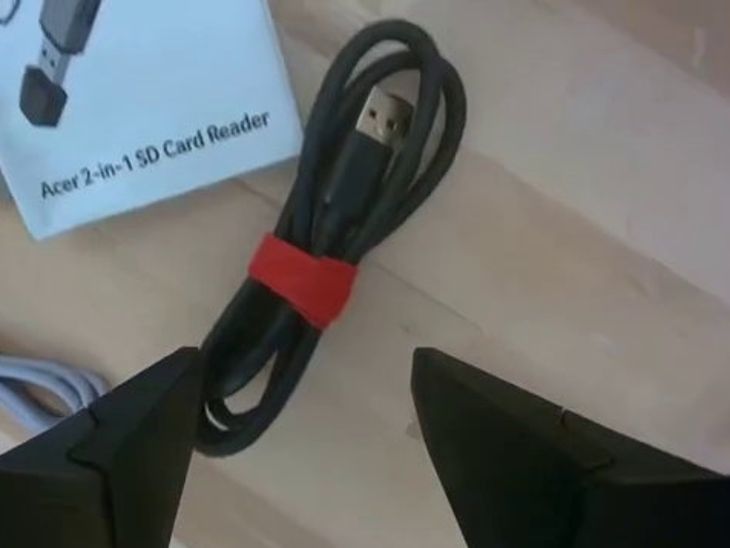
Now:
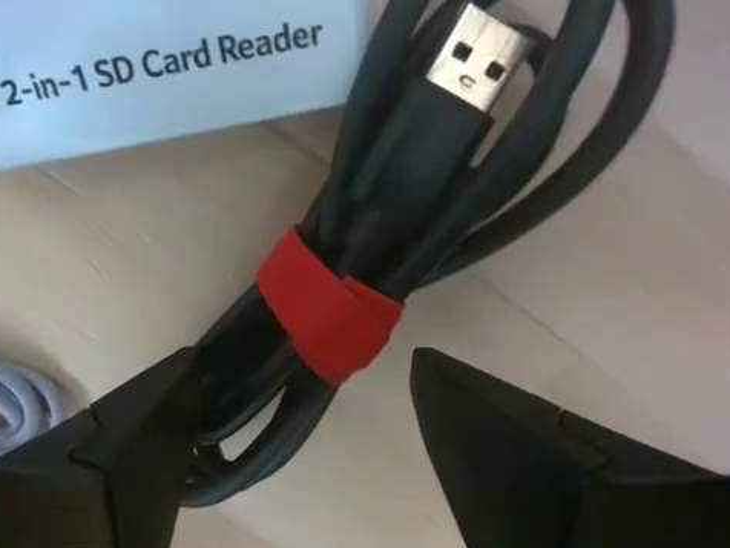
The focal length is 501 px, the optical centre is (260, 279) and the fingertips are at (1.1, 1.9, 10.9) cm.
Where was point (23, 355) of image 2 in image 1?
[83, 361]
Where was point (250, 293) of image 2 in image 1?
[246, 284]
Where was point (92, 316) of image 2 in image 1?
[131, 328]
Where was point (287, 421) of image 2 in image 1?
[284, 373]
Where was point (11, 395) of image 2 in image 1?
[73, 389]
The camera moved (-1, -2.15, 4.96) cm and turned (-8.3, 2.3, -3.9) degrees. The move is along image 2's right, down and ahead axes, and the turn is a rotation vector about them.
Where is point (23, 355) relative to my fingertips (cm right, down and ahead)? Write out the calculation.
Same point in image 1: (83, 361)
Lens distortion: small
Corrected for the turn = (83, 361) rotated by (8.3, -2.3, 3.9) degrees = (59, 276)
Disparity in y = 276 - 355 = -79 px
Pixels from centre = 276 - 279 = -3 px
Depth = (focal length * move down - pixels from centre * move ahead) / disparity = (501 * (-2.15) - (-3) * 4.96) / (-79) = (-1077.15 - (-14.88)) / (-79) = -1062.27 / (-79) = 13.4 cm
Right of the camera = (x - centre x) * depth / focal length = (23 - 260) * 13.4 / 501 = -6.3 cm
Down from the camera = (y - centre y) * depth / focal length = (355 - 279) * 13.4 / 501 = 2.0 cm
From the fingertips = (right, down, depth) - fingertips = (-6.3, 2.0, 13.4) - (1.1, 1.9, 10.9) = (-7.4, 0.1, 2.5) cm
Between the fingers? no
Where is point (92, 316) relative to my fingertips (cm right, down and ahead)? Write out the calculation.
Same point in image 1: (131, 328)
Lens distortion: small
Corrected for the turn = (131, 328) rotated by (8.3, -2.3, 3.9) degrees = (109, 246)
Disparity in y = 246 - 316 = -70 px
Pixels from centre = 246 - 279 = -33 px
Depth = (focal length * move down - pixels from centre * move ahead) / disparity = (501 * (-2.15) - (-33) * 4.96) / (-70) = (-1077.15 - (-163.68)) / (-70) = -913.47 / (-70) = 13.0 cm
Right of the camera = (x - centre x) * depth / focal length = (92 - 260) * 13.0 / 501 = -4.4 cm
Down from the camera = (y - centre y) * depth / focal length = (316 - 279) * 13.0 / 501 = 1.0 cm
From the fingertips = (right, down, depth) - fingertips = (-4.4, 1.0, 13.0) - (1.1, 1.9, 10.9) = (-5.5, -0.9, 2.1) cm
Between the fingers? no
